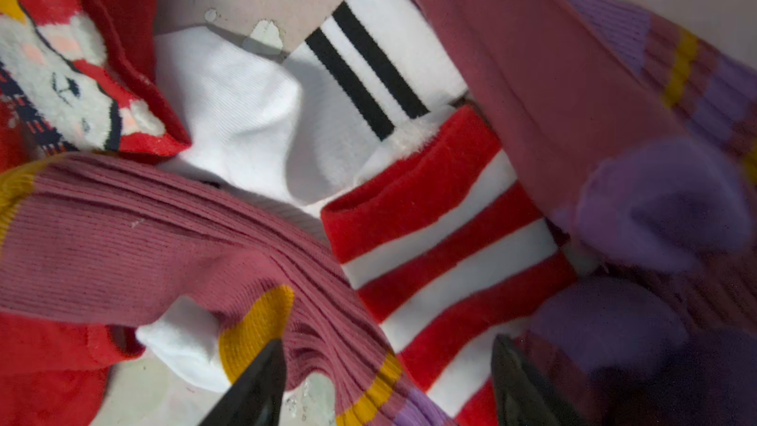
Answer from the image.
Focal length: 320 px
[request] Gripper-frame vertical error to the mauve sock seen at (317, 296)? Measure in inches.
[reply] The up/down move of the end effector in its own frame that lines it up with the mauve sock seen at (317, 296) is 1.2in down.
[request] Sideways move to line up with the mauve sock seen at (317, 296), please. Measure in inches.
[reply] Compared with the fingertips, the mauve sock seen at (317, 296) sits off to the side by 1.2in left.
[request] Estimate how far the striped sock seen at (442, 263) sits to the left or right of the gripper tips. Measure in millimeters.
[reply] The lateral move that lines the hand up with the striped sock seen at (442, 263) is 24mm right.
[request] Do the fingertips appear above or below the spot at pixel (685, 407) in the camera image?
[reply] The fingertips appear above the spot at pixel (685, 407) in the camera image.
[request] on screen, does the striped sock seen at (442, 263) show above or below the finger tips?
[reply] In the picture, the striped sock seen at (442, 263) is above the finger tips.
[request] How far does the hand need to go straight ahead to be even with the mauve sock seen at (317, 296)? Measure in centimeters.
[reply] Along the gripper's pointing direction, the mauve sock seen at (317, 296) lies ahead of the fingertips by 4.6cm.
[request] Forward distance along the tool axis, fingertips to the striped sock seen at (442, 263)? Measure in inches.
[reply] Projected onto the approach axis, the distance from the fingertips to the striped sock seen at (442, 263) comes to 1.3in.
